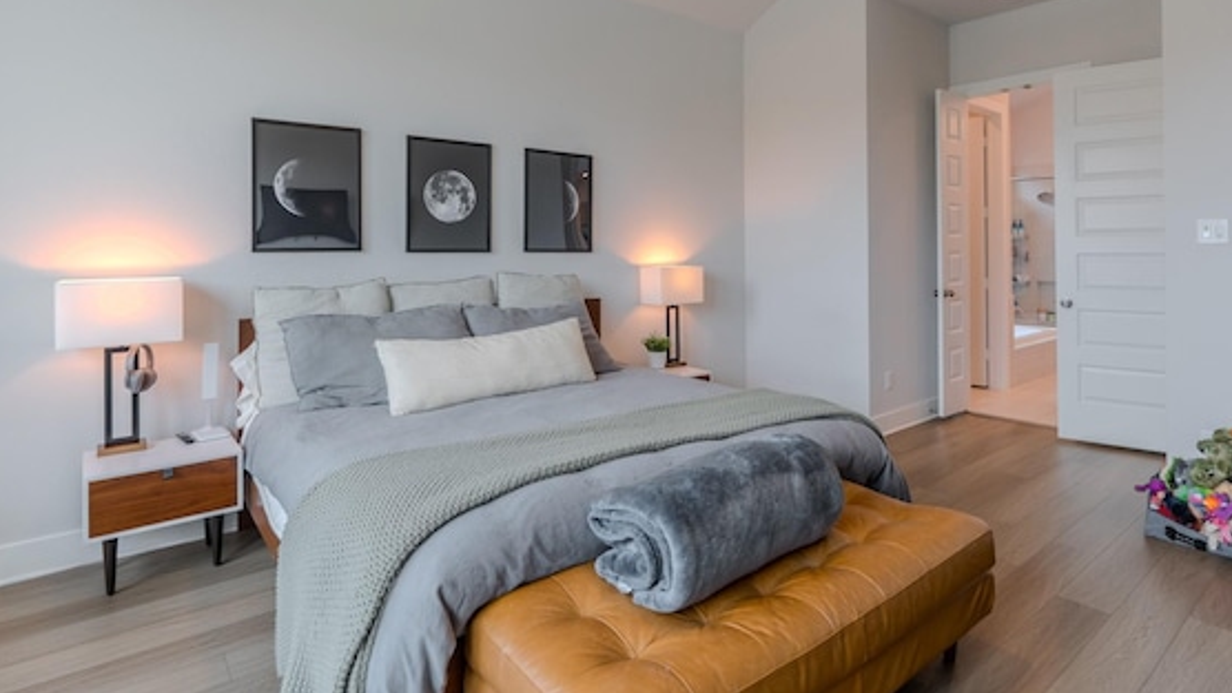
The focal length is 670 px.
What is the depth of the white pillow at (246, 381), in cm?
282.9
